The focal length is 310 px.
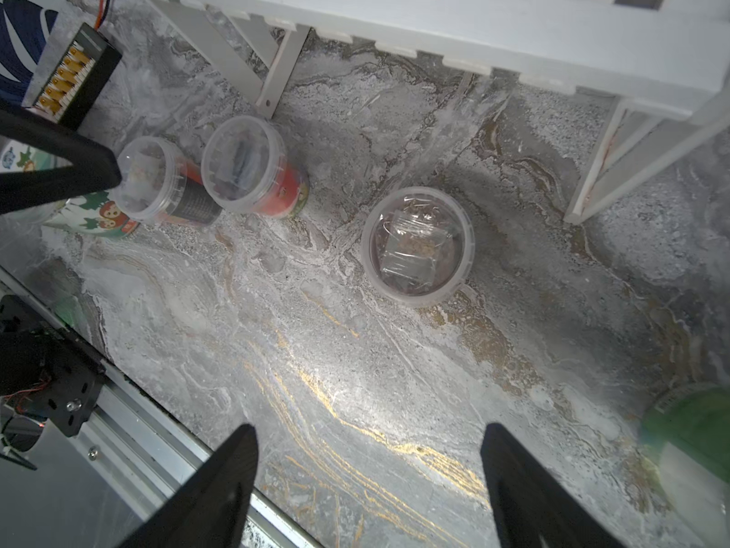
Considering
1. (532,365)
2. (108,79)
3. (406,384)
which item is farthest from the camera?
(108,79)

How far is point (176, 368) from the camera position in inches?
12.26

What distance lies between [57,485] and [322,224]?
388 mm

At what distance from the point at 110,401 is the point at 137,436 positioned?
5.0 centimetres

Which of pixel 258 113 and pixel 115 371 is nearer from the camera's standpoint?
pixel 258 113

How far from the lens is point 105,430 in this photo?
33.0 cm

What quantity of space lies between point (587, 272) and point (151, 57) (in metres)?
0.502

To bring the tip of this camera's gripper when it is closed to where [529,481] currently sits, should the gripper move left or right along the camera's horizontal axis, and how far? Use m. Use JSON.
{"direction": "right", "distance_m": 0.035}

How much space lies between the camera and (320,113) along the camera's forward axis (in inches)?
11.47

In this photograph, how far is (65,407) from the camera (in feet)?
1.105

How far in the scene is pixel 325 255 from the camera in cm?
27.4

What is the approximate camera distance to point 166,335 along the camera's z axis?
319 mm

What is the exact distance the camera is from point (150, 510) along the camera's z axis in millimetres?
301

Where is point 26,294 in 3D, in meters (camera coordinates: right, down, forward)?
(-0.421, 0.024, 0.392)

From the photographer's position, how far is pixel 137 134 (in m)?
0.363

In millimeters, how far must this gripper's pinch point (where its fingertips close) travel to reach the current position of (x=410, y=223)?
127

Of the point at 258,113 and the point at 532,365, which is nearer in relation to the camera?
the point at 532,365

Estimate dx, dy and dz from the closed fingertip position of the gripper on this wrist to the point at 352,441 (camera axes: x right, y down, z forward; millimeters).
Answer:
(-13, 77, 153)

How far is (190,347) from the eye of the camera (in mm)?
308

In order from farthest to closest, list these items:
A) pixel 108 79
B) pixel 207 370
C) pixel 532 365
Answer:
pixel 108 79 → pixel 207 370 → pixel 532 365

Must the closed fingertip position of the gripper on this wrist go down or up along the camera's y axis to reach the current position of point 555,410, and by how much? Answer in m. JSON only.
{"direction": "down", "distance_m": 0.039}

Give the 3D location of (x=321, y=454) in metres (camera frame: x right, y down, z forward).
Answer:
(-0.036, 0.138, 0.256)

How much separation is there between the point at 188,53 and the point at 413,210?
0.343 m

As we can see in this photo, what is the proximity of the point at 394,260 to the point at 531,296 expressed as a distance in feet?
0.360

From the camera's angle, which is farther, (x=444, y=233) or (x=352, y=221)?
(x=352, y=221)

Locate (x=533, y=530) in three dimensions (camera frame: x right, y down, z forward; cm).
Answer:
(3.9, 5.5, 7.1)

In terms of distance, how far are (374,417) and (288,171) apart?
0.640 ft
